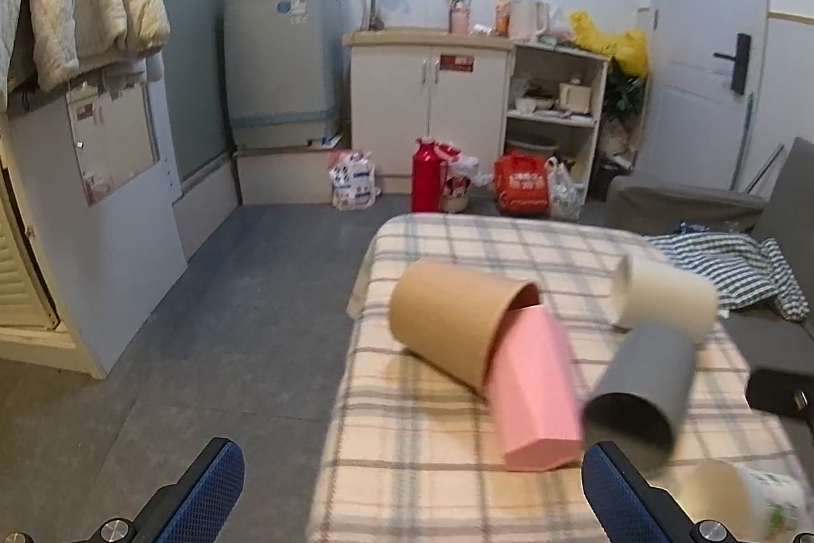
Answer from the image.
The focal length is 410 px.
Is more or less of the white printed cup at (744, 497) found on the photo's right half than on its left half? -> more
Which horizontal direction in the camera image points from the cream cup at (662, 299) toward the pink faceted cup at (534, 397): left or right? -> left
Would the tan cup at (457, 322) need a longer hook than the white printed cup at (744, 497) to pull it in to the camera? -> yes
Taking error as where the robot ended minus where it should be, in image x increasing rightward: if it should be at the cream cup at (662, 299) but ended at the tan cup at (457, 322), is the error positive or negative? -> negative
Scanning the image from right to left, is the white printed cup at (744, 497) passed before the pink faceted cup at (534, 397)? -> yes
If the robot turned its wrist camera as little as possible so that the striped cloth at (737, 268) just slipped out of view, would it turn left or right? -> left
